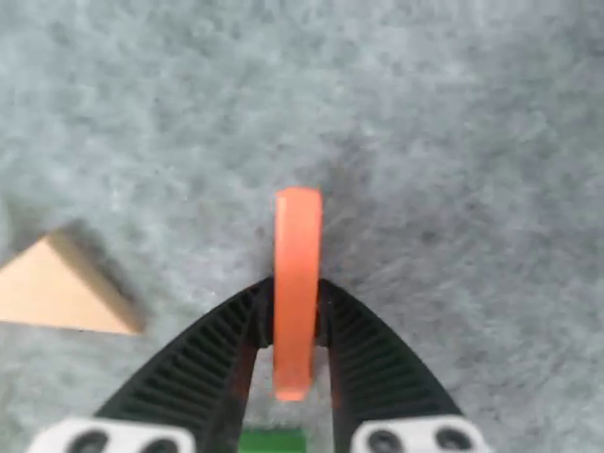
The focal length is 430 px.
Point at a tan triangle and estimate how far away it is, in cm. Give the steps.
Position in the image: (58, 288)
Edges: (68, 327), (76, 247)
Span in pixels = sqrt((76 - 68)^2 + (327 - 247)^2) = 80 px
True span: about 2.1 cm
Distance from the camera = focal length * true span / span in pixels = 430 * 2.1 / 80 = 11.3 cm
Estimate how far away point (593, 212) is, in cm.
11.5
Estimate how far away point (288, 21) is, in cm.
9.7
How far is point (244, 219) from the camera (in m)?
0.113
